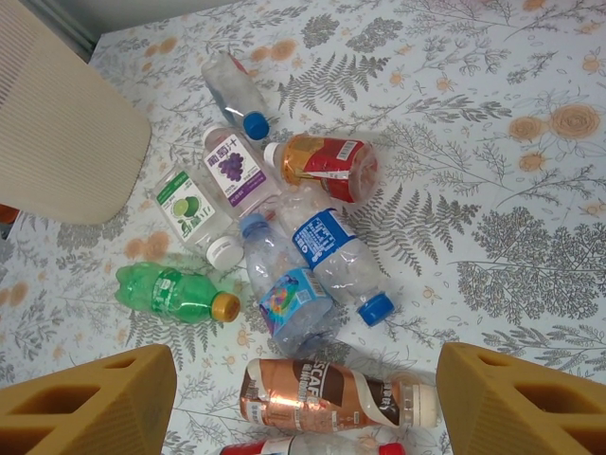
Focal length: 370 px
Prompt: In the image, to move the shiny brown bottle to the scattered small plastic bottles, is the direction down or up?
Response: up

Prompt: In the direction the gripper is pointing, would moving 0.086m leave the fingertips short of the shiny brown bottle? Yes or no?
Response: yes

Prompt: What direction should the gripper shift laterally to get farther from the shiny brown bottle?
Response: left

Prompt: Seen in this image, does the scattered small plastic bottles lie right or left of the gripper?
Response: left

